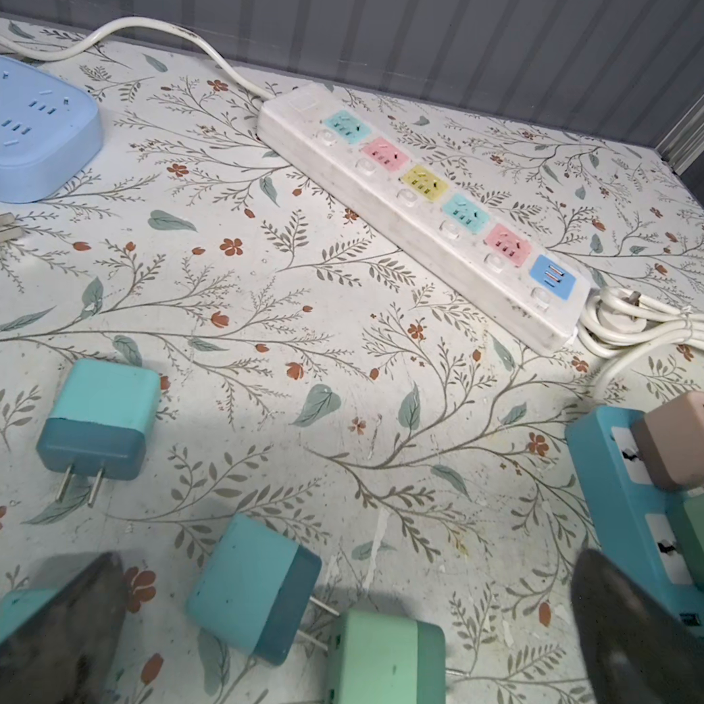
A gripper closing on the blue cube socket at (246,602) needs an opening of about 1.7 inches.
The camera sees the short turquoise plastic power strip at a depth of 10.5 inches.
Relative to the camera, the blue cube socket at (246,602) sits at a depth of 7.2 inches.
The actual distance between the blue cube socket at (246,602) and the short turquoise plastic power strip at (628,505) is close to 8.7 inches.
